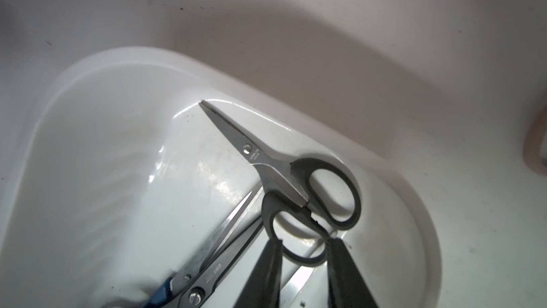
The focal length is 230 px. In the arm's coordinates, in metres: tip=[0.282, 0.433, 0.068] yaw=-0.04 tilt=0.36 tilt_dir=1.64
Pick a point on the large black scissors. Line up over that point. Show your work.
Large black scissors: pixel (295, 172)
Where the gripper would land: (304, 199)
Error right in the image ≈ -0.006 m
Error up in the image ≈ 0.017 m
Image right, in the arm's axes = (cos(yaw), sin(yaw)) = (cos(-0.04), sin(-0.04)) = (0.999, -0.040)
Image up, in the arm's axes = (-sin(yaw), cos(yaw)) = (0.040, 0.999)
Move = error right * image right + error up * image up = -0.006 * (0.999, -0.040) + 0.017 * (0.040, 0.999) = (-0.005, 0.017) m
New position = tip + move = (0.282, 0.433) + (-0.005, 0.017) = (0.277, 0.450) m
Length of the move = sqrt((-0.005)^2 + 0.017^2) = 0.018 m
Already lined up (within 0.02 m)? 0.018 < 0.02, so yes
